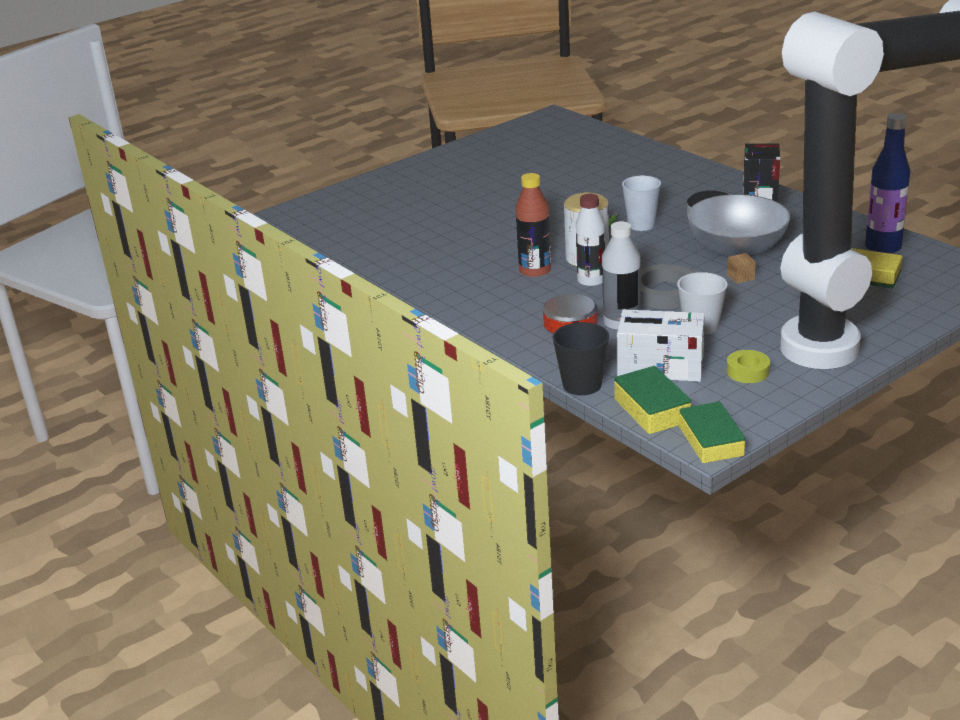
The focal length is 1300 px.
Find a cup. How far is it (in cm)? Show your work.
Location: (703, 297)
Edges: (679, 297), (722, 306)
Size in the image = √((722 - 679)² + (306 - 297)²) = 44 px
Physical size ≈ 6.6 cm
Distance from the camera = focal length × physical size / size in the image = 1300 × 6.6 / 44 = 195.0 cm
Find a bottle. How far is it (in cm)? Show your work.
Location: (533, 228)
Edges: (530, 173), (534, 275)
Size in the image = √((534 - 530)² + (275 - 173)²) = 102 px
Physical size ≈ 17.5 cm
Distance from the camera = focal length × physical size / size in the image = 1300 × 17.5 / 102 = 223.0 cm
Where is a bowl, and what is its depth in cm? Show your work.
Location: (738, 223)
Edges: (690, 225), (787, 225)
Size in the image = 787 - 690 = 97 px
Physical size ≈ 16.3 cm
Distance from the camera = focal length × physical size / size in the image = 1300 × 16.3 / 97 = 218.5 cm
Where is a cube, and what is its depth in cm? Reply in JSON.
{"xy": [741, 268], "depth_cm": 210.8}
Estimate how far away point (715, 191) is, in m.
2.345
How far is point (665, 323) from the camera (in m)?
1.876
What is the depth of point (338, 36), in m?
5.431
